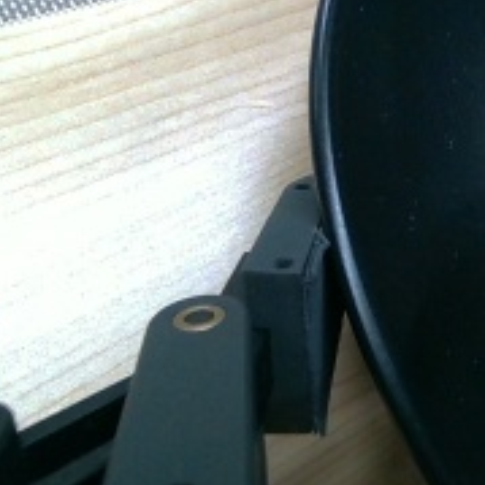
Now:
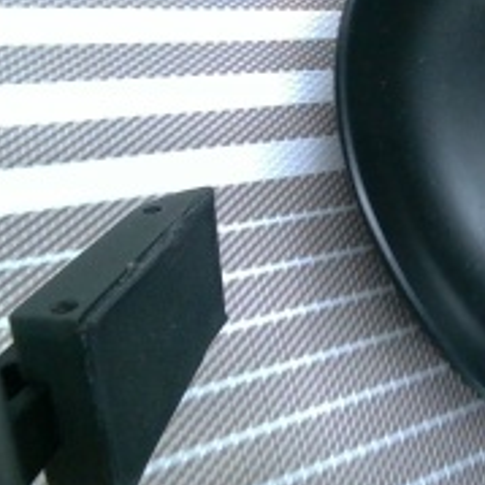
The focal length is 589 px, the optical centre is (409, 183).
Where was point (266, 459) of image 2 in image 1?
out of view
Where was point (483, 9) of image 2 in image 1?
out of view
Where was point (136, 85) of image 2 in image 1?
out of view
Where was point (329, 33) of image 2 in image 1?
out of view
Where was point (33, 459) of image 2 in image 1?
on the gripper
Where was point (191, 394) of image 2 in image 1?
out of view
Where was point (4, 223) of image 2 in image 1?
out of view
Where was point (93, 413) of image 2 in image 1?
on the gripper
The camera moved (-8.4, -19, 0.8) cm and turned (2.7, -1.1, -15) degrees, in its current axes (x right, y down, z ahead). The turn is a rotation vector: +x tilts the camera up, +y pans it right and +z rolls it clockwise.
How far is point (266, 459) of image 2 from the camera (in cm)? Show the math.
In image 1: out of view, so can't triangulate
Estimated depth ≈ 13.8 cm
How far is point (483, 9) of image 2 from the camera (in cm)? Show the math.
In image 1: out of view, so can't triangulate
Estimated depth ≈ 20.9 cm
